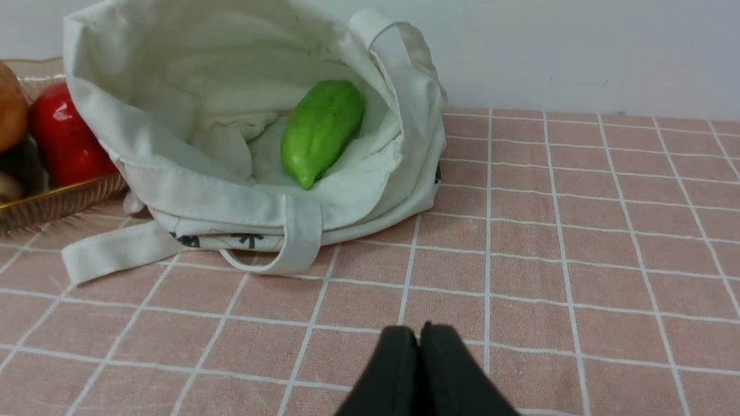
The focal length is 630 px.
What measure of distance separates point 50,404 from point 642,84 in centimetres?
48.5

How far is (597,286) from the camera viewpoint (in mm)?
353

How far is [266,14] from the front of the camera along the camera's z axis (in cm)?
39.6

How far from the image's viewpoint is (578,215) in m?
0.407

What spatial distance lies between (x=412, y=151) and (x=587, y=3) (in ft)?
0.765

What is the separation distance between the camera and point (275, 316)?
1.062ft

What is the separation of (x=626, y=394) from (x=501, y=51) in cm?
31.7

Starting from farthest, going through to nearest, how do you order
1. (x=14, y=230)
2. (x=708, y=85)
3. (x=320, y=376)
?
(x=708, y=85)
(x=14, y=230)
(x=320, y=376)

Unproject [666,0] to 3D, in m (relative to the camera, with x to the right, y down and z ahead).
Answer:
(0.231, -0.161, 0.484)

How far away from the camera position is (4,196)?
377 mm

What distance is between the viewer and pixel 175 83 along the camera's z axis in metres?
0.397

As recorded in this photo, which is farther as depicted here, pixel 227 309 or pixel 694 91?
pixel 694 91

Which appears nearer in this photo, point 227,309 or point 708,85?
point 227,309

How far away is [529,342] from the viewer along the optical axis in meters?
0.316

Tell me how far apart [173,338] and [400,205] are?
149 mm

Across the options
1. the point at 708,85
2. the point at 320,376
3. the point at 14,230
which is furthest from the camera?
the point at 708,85

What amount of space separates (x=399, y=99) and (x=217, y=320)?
0.157m

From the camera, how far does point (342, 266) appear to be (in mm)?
357

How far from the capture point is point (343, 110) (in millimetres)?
424

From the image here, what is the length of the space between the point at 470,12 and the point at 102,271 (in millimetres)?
338

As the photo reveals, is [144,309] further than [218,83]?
No

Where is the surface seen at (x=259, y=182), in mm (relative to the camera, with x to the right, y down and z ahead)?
(-72, -17, 413)

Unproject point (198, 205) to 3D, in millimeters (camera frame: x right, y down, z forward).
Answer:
(-91, -1, 334)
